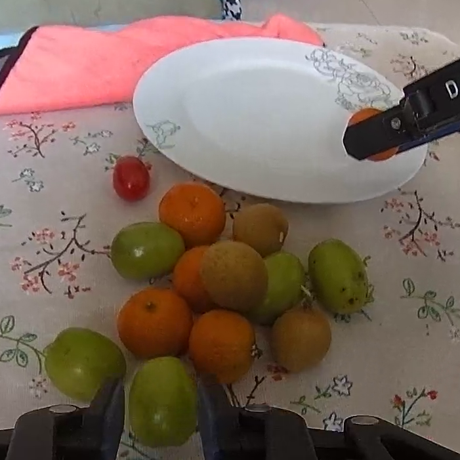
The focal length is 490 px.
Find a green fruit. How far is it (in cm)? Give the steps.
Location: (163, 401)
Edge pixels: (162, 357), (162, 447)
Span in pixels = 447 − 357 = 90 px
True span ≈ 2.9 cm
Distance from the camera = focal length × true span ÷ span in pixels = 490 × 2.9 ÷ 90 = 15.8 cm
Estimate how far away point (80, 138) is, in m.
0.318
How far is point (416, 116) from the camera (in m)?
0.162
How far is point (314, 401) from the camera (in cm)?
19.9
